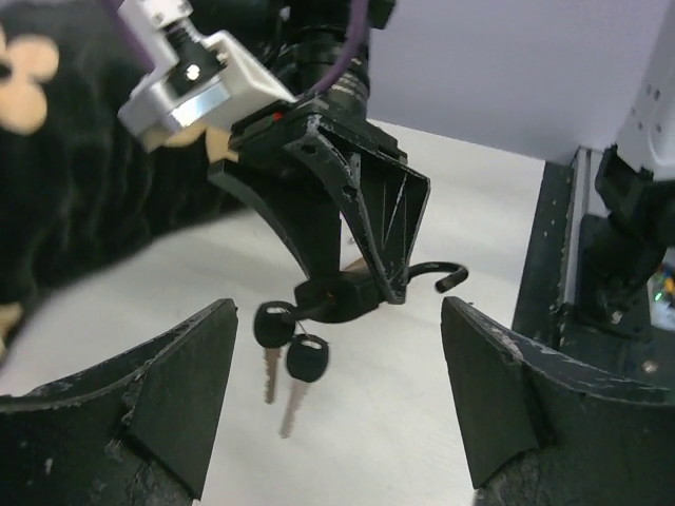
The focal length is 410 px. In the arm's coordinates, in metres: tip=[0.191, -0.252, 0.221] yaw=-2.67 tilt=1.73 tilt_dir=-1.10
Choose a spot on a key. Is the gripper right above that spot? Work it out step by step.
Key: pixel (308, 355)
Where the gripper would land: (331, 504)
Offset right in the picture ≈ -0.015 m
Offset up in the picture ≈ 0.039 m
Picture right, in the arm's axes = (cos(yaw), sin(yaw)) = (cos(-2.67), sin(-2.67)) = (-0.891, -0.454)
Picture up, in the arm's axes = (-sin(yaw), cos(yaw)) = (0.454, -0.891)
Move = offset right × picture right + offset up × picture up = -0.015 × (-0.891, -0.454) + 0.039 × (0.454, -0.891) = (0.031, -0.028) m
Goal = tip + move = (0.191, -0.252) + (0.031, -0.028) = (0.222, -0.280) m
Distance to move = √(0.031² + (-0.028)²) = 0.042 m
Lined up (within 0.02 m)? 0.042 ≥ 0.02, so no
